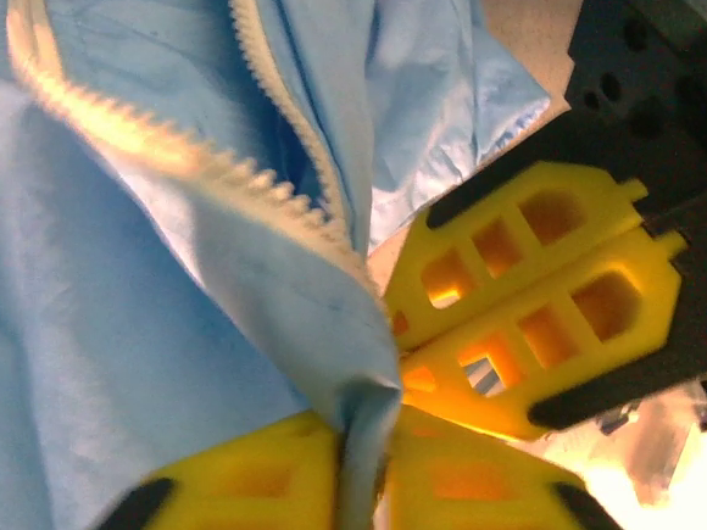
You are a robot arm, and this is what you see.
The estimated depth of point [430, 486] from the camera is 0.065 meters.
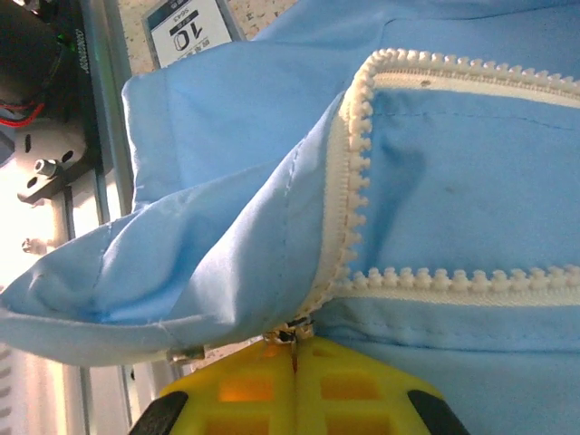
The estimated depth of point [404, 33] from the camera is 0.140 meters.
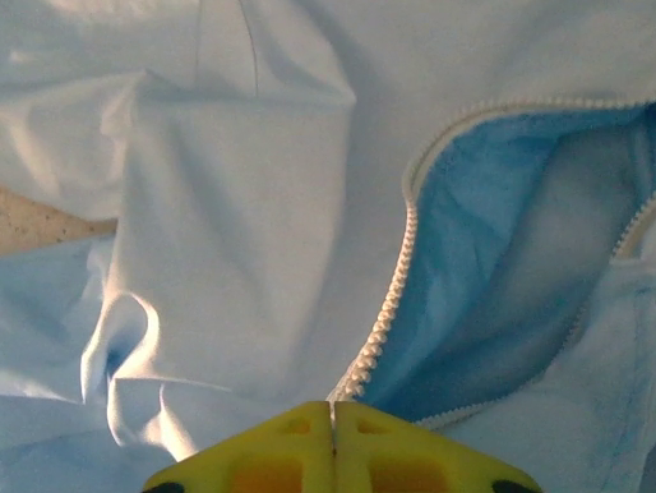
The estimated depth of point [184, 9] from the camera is 0.291 meters.
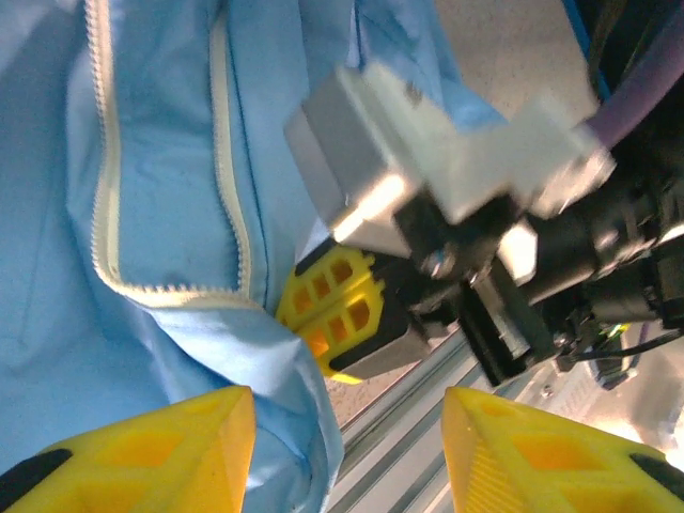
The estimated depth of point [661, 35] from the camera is 0.098 meters.
